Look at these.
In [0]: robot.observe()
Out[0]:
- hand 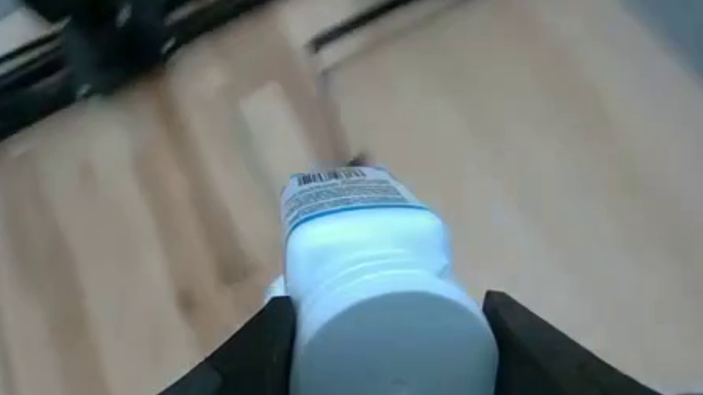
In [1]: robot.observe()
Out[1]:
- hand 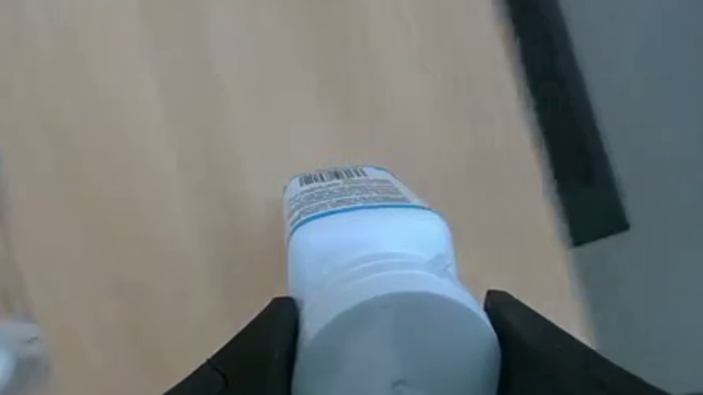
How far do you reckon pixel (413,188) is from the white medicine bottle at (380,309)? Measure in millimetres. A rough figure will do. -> 114
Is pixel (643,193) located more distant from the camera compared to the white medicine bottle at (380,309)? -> yes
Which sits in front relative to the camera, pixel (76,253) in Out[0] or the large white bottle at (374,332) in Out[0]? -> large white bottle at (374,332) in Out[0]
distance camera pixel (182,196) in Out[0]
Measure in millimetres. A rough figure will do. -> 518
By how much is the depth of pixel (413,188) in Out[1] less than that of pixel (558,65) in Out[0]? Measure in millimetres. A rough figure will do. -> 148
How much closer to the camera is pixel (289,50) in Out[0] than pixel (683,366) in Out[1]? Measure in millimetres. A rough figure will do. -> 624
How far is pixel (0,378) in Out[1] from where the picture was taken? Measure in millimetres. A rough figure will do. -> 234
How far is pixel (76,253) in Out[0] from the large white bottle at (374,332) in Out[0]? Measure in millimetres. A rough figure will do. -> 515
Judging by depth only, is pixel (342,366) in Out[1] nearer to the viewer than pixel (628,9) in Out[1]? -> yes
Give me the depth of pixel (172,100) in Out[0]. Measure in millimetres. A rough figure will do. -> 570
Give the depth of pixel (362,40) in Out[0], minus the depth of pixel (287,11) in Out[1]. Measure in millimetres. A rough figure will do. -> 168
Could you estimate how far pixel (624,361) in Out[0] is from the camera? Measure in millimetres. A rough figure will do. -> 268
